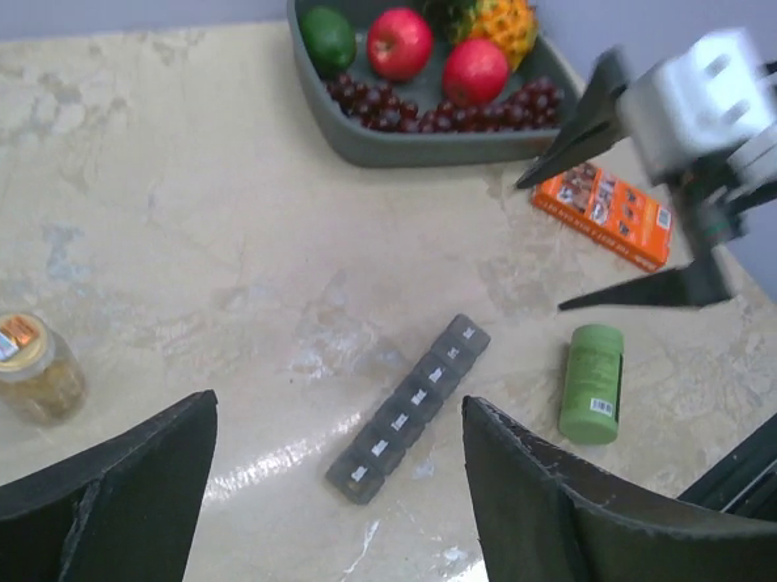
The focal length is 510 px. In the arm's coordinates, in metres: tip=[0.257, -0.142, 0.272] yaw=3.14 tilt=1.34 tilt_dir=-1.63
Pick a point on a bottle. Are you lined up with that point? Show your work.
Bottle: at (30, 367)
Going straight down, the gripper lands at: (261, 519)
Offset right in the image ≈ -0.147 m
Offset up in the image ≈ 0.068 m
Image right, in the arm's axes = (cos(yaw), sin(yaw)) = (cos(3.14), sin(3.14)) = (-1.000, 0.002)
Image up, in the arm's axes = (-sin(yaw), cos(yaw)) = (-0.002, -1.000)
Move = offset right · image right + offset up · image up = -0.147 · (-1.000, 0.002) + 0.068 · (-0.002, -1.000) = (0.147, -0.068) m
Goal = tip + move = (0.257, -0.142) + (0.147, -0.068) = (0.404, -0.210) m
Distance to move = √(0.147² + (-0.068)²) = 0.162 m
Lined up (within 0.02 m)? 0.162 ≥ 0.02, so no
